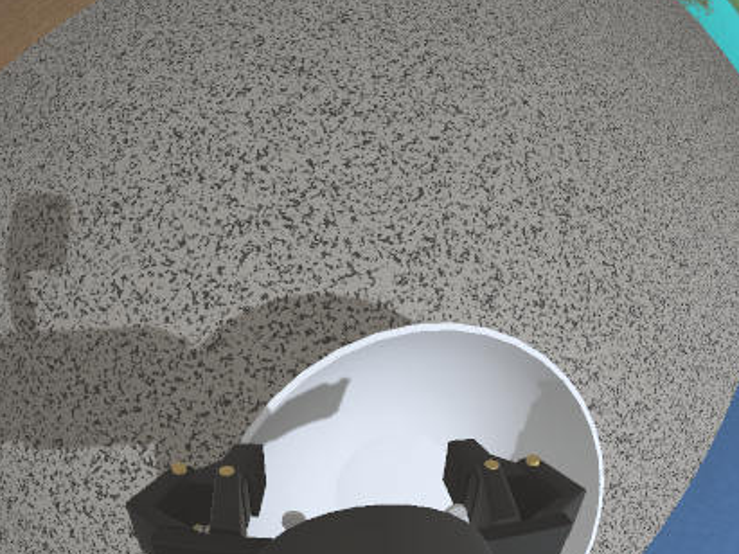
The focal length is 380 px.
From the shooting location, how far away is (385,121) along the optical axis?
274 millimetres

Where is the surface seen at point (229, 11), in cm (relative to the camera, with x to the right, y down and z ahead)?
(-12.1, -25.4, 28.5)

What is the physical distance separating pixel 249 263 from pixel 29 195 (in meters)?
0.201

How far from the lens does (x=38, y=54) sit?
24.6 centimetres

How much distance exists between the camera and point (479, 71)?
1.011 ft

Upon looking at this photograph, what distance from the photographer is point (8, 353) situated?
0.183 meters

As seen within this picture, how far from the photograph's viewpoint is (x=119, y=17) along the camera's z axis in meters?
0.269

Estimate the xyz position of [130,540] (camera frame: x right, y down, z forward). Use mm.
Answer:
(-153, 170, 171)

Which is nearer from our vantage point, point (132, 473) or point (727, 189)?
point (132, 473)

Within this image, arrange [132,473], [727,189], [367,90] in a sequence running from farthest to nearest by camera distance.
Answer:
[727,189], [367,90], [132,473]

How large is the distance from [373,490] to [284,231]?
0.171m

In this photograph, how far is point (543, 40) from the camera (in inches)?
13.58

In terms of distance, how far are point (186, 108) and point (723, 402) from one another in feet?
1.948

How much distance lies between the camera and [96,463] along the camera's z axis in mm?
181

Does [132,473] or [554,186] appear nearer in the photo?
[132,473]

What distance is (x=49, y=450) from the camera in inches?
6.87

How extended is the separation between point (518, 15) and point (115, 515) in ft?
1.947
